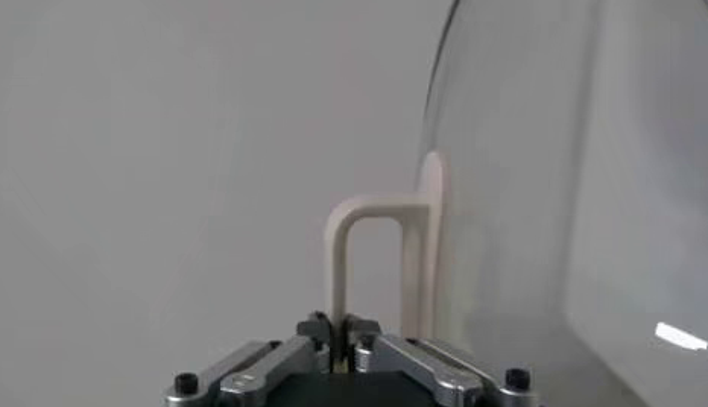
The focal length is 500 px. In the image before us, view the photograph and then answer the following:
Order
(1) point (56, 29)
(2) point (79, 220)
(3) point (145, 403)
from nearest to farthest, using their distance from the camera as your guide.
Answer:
1. (1) point (56, 29)
2. (2) point (79, 220)
3. (3) point (145, 403)

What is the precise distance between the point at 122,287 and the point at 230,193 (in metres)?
0.17

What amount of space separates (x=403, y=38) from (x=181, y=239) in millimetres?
322

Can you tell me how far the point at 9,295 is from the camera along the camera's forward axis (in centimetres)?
55.2

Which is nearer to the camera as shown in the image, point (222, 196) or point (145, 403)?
point (222, 196)

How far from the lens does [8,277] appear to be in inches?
21.55

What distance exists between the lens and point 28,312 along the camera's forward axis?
1.834 feet

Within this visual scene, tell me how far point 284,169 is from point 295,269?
11.5cm

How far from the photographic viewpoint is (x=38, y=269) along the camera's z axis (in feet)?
1.80

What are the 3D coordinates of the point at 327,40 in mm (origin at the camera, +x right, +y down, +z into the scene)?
(-28, -166, 510)

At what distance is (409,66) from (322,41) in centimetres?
9.2

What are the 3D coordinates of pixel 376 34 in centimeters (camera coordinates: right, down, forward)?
(2.1, -17.2, 51.1)

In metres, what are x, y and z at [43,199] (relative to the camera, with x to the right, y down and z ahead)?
(-0.349, -0.004, 0.529)

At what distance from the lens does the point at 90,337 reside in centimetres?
57.1

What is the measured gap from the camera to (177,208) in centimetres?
54.1

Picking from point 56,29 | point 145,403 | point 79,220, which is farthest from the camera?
point 145,403

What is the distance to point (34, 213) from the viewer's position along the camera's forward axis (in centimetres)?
53.2

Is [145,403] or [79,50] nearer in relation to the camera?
[79,50]

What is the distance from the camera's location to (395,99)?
0.53 meters

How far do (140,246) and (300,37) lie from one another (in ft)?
0.95

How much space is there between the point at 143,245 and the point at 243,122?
0.599ft

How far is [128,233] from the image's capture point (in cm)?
54.5
